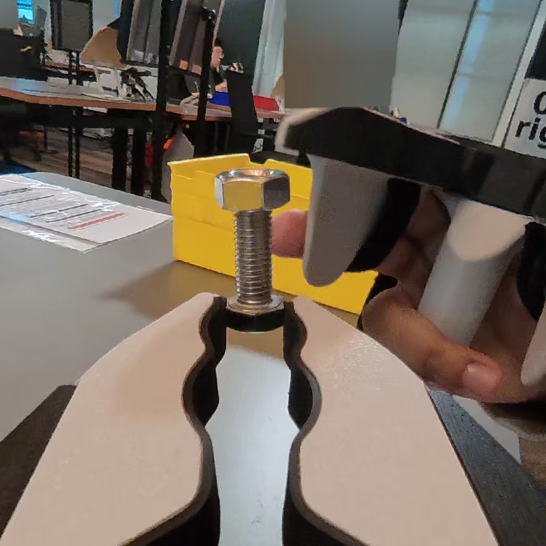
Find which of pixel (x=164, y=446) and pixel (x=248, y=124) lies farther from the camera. pixel (x=248, y=124)
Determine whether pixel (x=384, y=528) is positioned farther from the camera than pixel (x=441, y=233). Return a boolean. false
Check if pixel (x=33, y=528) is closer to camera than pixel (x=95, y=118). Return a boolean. true
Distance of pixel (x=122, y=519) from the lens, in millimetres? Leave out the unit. 65
